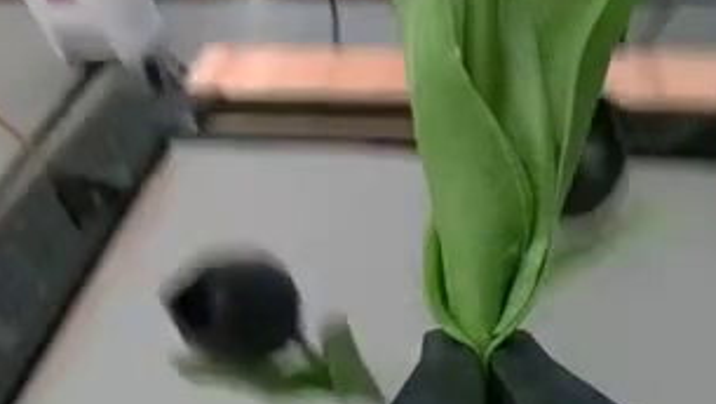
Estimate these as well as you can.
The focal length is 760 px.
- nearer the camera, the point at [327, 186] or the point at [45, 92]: the point at [327, 186]
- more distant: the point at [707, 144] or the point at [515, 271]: the point at [707, 144]
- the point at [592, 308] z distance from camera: 558 mm
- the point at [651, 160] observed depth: 654 mm
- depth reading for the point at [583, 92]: 114 mm
